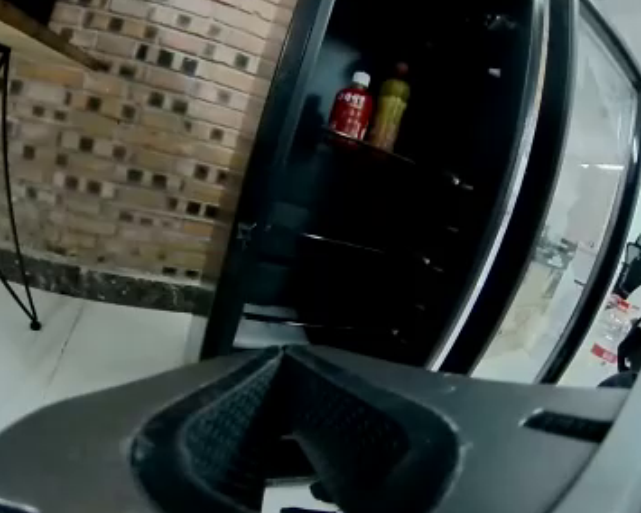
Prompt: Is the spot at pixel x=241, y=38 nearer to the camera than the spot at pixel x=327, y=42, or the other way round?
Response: spot at pixel x=327, y=42

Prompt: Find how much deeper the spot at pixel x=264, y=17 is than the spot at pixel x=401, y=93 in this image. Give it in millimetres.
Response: 165

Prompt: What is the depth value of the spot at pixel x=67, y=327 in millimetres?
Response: 587

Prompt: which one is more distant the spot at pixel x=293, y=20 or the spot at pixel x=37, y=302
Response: spot at pixel x=37, y=302

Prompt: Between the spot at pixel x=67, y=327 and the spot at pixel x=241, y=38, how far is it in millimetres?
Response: 1024

